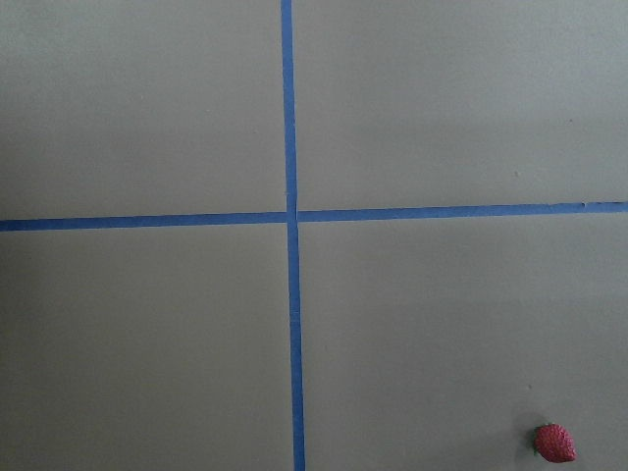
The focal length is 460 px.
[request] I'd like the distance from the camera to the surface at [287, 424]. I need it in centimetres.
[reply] 40.2 cm.
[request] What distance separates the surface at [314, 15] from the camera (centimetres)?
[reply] 42.2 cm.
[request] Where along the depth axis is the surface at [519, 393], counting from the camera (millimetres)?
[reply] 407 mm.
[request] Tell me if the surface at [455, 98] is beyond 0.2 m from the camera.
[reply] Yes.
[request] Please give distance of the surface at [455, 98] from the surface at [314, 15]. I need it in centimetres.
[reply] 15.2 cm.
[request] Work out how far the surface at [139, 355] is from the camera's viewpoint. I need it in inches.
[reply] 15.9 in.
